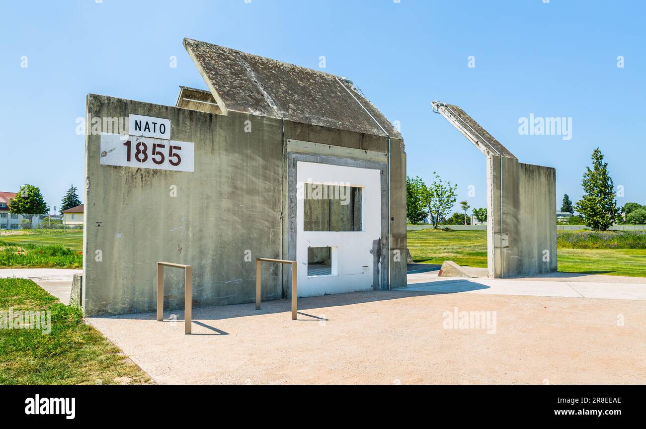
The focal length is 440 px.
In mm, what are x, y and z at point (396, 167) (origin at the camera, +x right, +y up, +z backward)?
(1949, 1255, -11688)

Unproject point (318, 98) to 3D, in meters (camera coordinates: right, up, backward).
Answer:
(-0.11, 3.06, -11.58)

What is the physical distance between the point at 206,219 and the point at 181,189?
2.45 feet

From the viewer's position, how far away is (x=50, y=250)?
19.2 metres

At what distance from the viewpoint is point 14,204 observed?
61.6 meters

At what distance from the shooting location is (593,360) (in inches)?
194

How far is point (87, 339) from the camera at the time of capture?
5.74 meters

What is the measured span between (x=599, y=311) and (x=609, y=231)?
35.0 meters

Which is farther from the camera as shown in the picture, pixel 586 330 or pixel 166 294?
pixel 166 294

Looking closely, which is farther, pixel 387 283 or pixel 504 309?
pixel 387 283

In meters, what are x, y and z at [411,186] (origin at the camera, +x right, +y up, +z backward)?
(12.67, 4.04, -62.78)

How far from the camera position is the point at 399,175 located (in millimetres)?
11734

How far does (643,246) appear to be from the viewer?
28469 mm

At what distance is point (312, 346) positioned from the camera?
5.51 m

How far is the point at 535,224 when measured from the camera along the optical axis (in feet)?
49.2

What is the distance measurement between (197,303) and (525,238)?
11.2m

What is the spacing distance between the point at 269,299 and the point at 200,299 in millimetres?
1525

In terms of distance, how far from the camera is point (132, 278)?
25.0 ft

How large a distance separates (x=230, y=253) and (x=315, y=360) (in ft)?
13.9

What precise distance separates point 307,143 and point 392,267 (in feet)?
13.0
